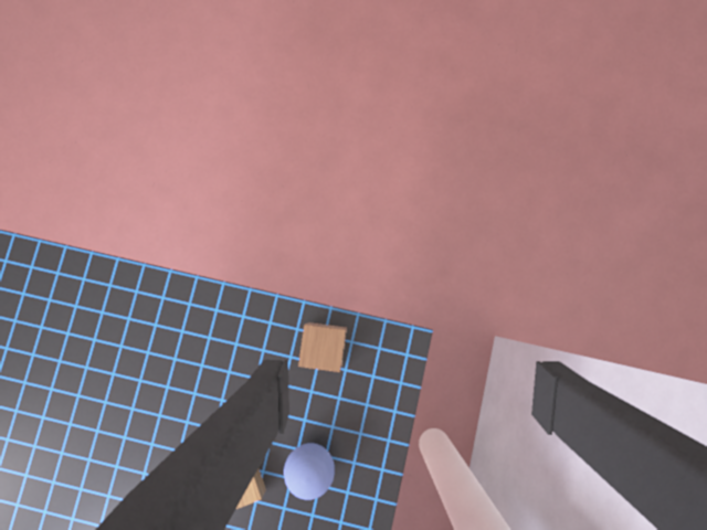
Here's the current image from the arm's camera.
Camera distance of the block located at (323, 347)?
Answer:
The range from the camera to the block located at (323, 347) is 0.450 meters.
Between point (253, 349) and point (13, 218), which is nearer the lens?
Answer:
Of point (13, 218) and point (253, 349), the shallower in depth is point (253, 349).
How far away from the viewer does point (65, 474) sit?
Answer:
Point (65, 474) appears at a camera distance of 0.484 meters.
